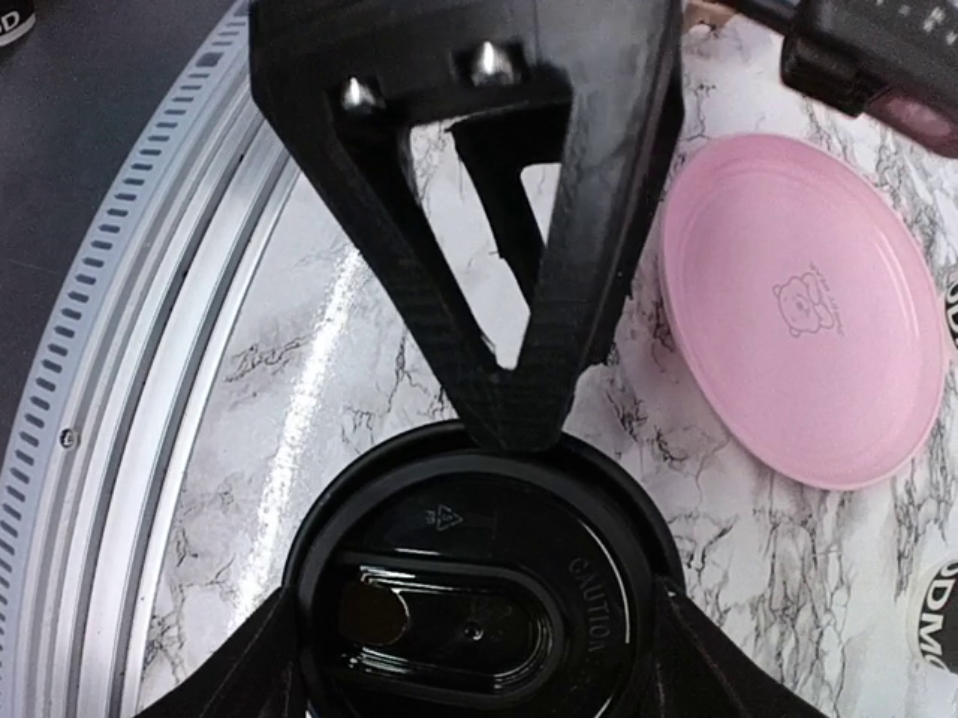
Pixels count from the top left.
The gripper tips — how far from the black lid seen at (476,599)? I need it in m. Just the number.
0.008
